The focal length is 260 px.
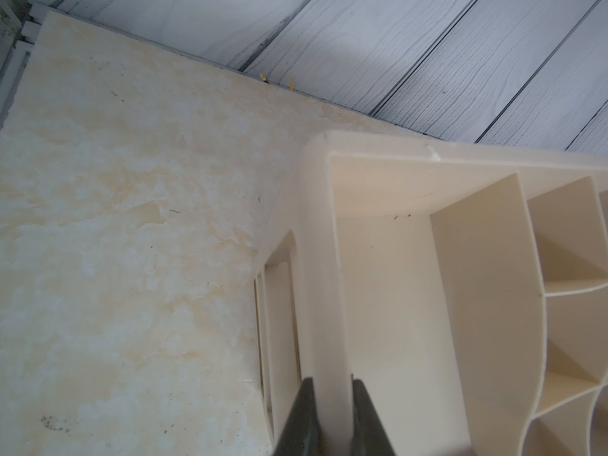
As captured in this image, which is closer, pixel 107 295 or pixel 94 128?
pixel 107 295

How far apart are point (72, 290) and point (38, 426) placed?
4.74 inches

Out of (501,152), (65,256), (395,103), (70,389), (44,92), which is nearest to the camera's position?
(501,152)

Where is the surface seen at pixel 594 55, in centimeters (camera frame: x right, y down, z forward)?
(40.2, -22.4, 33.1)

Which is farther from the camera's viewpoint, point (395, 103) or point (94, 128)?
point (395, 103)

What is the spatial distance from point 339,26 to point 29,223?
1.375ft

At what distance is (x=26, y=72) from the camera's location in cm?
34.0

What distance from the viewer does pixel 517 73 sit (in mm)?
368

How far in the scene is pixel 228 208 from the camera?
354mm

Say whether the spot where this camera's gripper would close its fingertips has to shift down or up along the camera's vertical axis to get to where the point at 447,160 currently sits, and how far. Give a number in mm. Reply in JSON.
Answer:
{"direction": "up", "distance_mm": 80}

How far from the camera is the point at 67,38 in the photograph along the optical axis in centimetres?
36.0

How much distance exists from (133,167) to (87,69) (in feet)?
0.434

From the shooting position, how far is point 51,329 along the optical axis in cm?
28.2

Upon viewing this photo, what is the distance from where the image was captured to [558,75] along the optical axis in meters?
0.362

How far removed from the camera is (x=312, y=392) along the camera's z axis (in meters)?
0.079

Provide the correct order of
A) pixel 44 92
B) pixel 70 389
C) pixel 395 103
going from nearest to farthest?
1. pixel 70 389
2. pixel 44 92
3. pixel 395 103

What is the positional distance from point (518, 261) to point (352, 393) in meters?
0.095

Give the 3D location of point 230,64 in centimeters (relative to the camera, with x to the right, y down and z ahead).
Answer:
(-10.9, -23.1, 41.0)

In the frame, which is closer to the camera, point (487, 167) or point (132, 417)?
point (487, 167)

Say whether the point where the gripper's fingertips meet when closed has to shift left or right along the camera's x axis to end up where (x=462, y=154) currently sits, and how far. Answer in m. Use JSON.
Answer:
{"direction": "right", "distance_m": 0.054}

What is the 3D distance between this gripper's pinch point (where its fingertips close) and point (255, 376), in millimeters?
257

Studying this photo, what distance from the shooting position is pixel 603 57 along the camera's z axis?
0.330 m

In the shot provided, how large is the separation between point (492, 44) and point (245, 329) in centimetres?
48.2

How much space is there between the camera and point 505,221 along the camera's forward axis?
11.3cm

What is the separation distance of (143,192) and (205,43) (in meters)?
0.219

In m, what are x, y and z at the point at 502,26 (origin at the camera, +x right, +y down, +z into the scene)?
(0.254, -0.240, 0.317)

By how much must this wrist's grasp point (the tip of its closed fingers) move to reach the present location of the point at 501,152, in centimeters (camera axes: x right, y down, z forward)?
(7.4, -8.4, 0.9)
